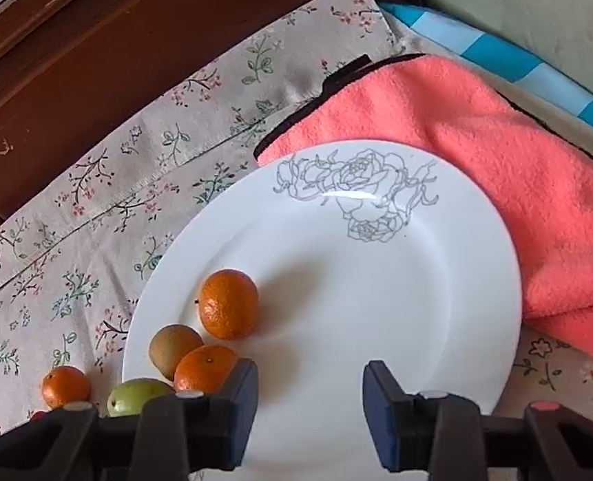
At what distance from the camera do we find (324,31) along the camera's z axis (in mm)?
387

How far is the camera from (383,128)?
0.908 feet

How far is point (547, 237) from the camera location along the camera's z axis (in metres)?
0.202

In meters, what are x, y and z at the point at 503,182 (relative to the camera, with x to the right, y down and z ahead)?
(0.094, -0.027, 0.219)

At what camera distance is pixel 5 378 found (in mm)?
329

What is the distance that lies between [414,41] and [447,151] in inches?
6.35

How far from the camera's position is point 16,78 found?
0.357m

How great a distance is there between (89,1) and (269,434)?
329 millimetres

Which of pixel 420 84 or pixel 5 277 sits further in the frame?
pixel 5 277

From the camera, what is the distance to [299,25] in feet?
1.267

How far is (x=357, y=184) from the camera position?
26.5 centimetres

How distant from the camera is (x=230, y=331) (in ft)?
0.780

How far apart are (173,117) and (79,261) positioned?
0.440 ft

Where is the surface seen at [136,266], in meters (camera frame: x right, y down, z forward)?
(-0.107, 0.017, 0.332)

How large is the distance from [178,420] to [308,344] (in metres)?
0.151

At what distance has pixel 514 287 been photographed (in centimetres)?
18.8

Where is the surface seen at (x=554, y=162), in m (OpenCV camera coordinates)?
(0.118, -0.036, 0.212)

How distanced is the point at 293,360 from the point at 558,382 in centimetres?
11.8

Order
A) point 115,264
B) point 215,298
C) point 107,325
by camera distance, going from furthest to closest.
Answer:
point 115,264 → point 107,325 → point 215,298

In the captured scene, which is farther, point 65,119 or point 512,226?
point 65,119

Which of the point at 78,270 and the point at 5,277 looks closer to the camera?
the point at 78,270

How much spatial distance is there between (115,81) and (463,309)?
33.0 centimetres

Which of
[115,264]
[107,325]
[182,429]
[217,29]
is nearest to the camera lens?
[182,429]
